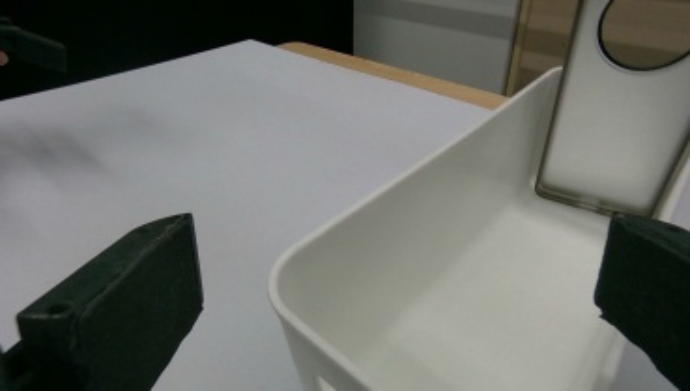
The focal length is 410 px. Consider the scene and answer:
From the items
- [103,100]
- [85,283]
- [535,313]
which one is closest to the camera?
[85,283]

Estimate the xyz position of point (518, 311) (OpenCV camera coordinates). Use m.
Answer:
(0.099, 0.066, 0.226)

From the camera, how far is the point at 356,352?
0.199 meters

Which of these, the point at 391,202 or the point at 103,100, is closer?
the point at 391,202

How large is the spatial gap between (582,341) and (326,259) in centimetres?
15.3

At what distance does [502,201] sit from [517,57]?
1354 mm

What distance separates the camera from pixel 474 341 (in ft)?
0.693

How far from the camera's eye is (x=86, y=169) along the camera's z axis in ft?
1.255

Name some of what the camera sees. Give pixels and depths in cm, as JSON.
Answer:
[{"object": "phone case", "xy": [634, 96], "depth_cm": 24.8}]

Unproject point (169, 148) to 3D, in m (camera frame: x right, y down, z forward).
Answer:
(-0.175, -0.046, 0.410)

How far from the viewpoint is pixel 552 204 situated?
1.001ft

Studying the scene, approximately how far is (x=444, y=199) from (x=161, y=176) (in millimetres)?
265

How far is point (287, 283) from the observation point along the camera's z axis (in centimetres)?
13.9

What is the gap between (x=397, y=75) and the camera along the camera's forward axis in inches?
24.24

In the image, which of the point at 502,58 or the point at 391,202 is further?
the point at 502,58

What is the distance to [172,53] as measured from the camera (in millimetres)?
1232

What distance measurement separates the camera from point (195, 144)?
0.413 metres

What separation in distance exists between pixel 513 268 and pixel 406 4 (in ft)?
5.272
